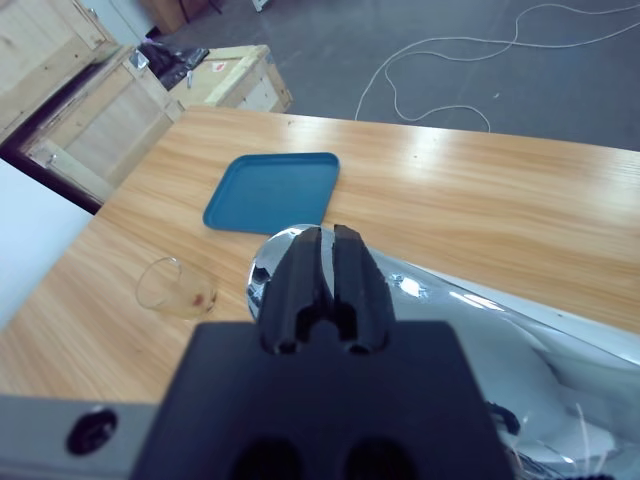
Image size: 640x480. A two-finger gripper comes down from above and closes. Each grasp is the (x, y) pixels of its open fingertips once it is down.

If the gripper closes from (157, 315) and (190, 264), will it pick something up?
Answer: Yes

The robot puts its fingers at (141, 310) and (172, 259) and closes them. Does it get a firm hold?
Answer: No

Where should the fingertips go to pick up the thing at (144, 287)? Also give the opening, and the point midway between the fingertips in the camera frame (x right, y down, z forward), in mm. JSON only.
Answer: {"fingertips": [[154, 317], [188, 261]], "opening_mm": 90, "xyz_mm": [-224, 51, 428]}

